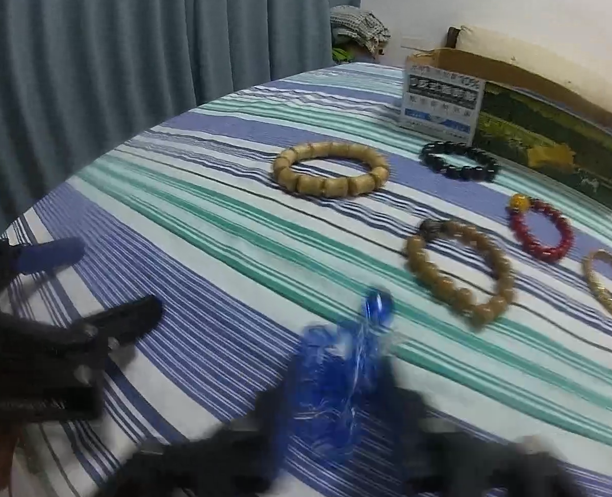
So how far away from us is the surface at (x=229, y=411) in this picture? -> 10.9cm.
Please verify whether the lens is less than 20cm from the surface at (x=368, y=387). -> Yes.
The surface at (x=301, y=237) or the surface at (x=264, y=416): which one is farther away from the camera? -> The surface at (x=301, y=237).
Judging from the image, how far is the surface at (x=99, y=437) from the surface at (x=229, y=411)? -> 6.5cm.
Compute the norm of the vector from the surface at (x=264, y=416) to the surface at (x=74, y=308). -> 14.8cm.
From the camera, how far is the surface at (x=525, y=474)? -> 4.7cm.
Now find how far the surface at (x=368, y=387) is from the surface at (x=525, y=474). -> 7.0cm.
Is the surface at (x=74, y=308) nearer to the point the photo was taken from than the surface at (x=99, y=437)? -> No.
